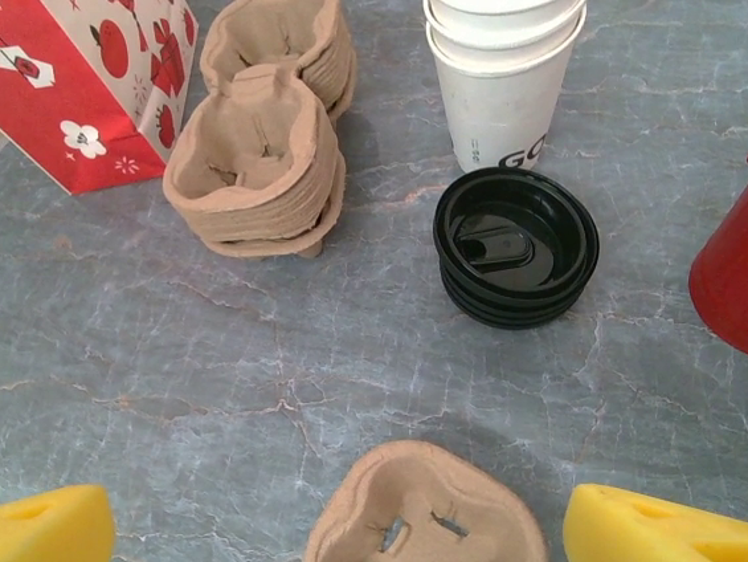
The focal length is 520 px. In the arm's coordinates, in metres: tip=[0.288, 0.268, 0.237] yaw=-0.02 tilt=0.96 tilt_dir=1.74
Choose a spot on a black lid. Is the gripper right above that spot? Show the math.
Black lid: pixel (514, 237)
Going straight down, the gripper lands at: (442, 558)
Gap right in the picture ≈ 0.063 m
Gap up in the picture ≈ 0.168 m
Picture right, in the arm's axes = (cos(yaw), sin(yaw)) = (cos(-0.02), sin(-0.02)) = (1.000, -0.020)
Picture up, in the arm's axes = (-sin(yaw), cos(yaw)) = (0.020, 1.000)
Move = gap right × picture right + gap up × picture up = 0.063 × (1.000, -0.020) + 0.168 × (0.020, 1.000) = (0.066, 0.167) m
Goal = tip + move = (0.288, 0.268) + (0.066, 0.167) = (0.354, 0.435) m
Length of the move = √(0.066² + 0.167²) = 0.180 m
Lined up (within 0.02 m)? 0.180 ≥ 0.02, so no
